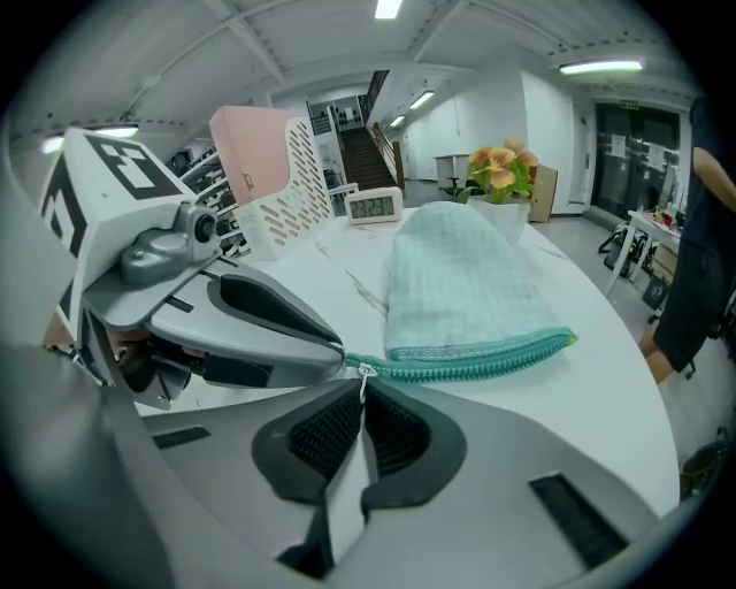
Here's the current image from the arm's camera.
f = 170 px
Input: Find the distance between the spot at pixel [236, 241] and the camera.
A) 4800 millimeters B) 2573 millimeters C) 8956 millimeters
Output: B)
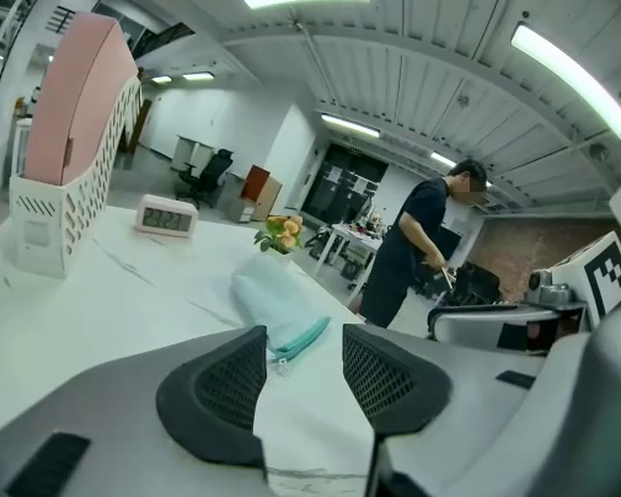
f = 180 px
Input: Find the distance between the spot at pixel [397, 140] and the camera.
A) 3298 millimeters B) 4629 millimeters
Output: A)
